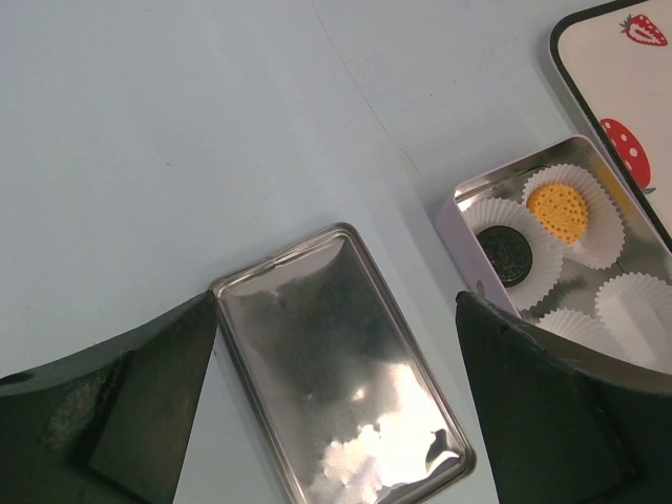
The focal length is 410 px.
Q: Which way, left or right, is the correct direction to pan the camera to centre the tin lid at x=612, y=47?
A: right
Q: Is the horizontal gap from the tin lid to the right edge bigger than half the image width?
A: no
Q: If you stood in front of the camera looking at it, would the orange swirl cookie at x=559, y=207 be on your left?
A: yes
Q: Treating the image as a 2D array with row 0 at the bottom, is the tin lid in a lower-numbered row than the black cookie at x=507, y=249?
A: no
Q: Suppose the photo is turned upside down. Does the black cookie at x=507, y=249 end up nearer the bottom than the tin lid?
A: no
